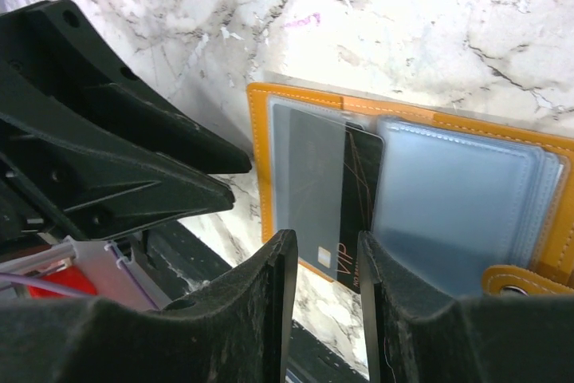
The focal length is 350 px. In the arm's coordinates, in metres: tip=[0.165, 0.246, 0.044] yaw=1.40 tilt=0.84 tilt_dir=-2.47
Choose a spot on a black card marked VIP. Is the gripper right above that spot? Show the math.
Black card marked VIP: pixel (362, 199)
Going straight down, the gripper lands at: (357, 220)
Offset right in the image ≈ 0.003 m
Offset up in the image ≈ 0.012 m
Image right, in the arm's axes = (cos(yaw), sin(yaw)) = (cos(1.40), sin(1.40)) = (0.170, 0.985)
Image up, in the arm's axes = (-sin(yaw), cos(yaw)) = (-0.985, 0.170)
Move = offset right * image right + offset up * image up = 0.003 * (0.170, 0.985) + 0.012 * (-0.985, 0.170) = (-0.011, 0.005) m
Target = tip + move = (0.165, 0.246) + (-0.011, 0.005) = (0.154, 0.251) m
Distance to move = sqrt((-0.011)^2 + 0.005^2) = 0.012 m
Lined up (within 0.02 m)? 0.012 < 0.02, so yes
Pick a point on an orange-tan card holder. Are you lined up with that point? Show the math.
Orange-tan card holder: pixel (452, 207)
Going straight down, the gripper lands at: (357, 220)
Offset right in the image ≈ 0.046 m
Offset up in the image ≈ 0.018 m
Image right, in the arm's axes = (cos(yaw), sin(yaw)) = (cos(1.40), sin(1.40)) = (0.170, 0.985)
Image up, in the arm's axes = (-sin(yaw), cos(yaw)) = (-0.985, 0.170)
Move = offset right * image right + offset up * image up = 0.046 * (0.170, 0.985) + 0.018 * (-0.985, 0.170) = (-0.010, 0.048) m
Target = tip + move = (0.165, 0.246) + (-0.010, 0.048) = (0.155, 0.294) m
Distance to move = sqrt((-0.010)^2 + 0.048^2) = 0.049 m
Lined up (within 0.02 m)? 0.049 >= 0.02, so no
